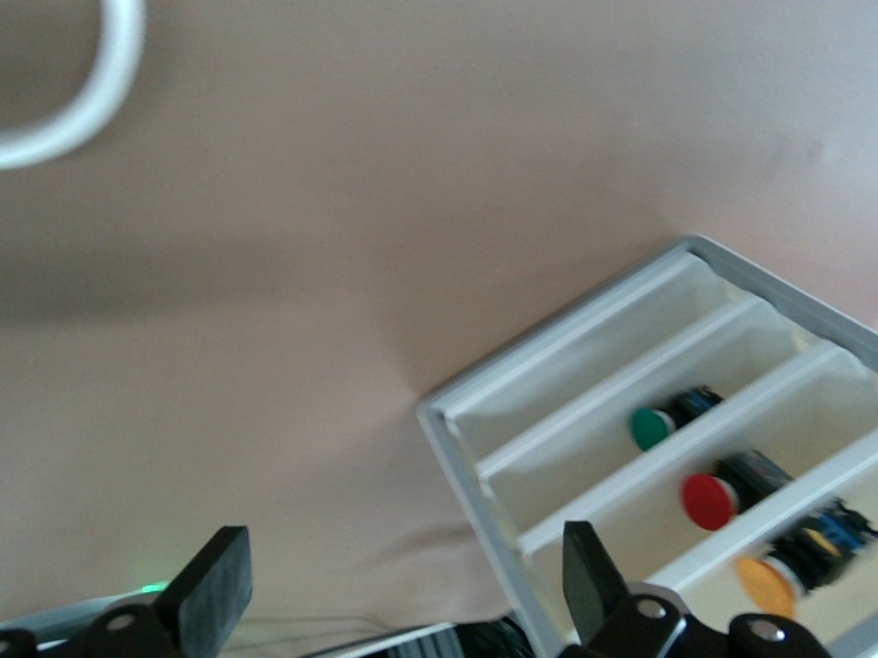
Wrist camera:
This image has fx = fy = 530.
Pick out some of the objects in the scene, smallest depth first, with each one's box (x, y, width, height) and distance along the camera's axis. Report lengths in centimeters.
- white ring: [0, 0, 145, 170]; 23.2 cm
- white compartment tray: [418, 237, 460, 421]; 39.3 cm

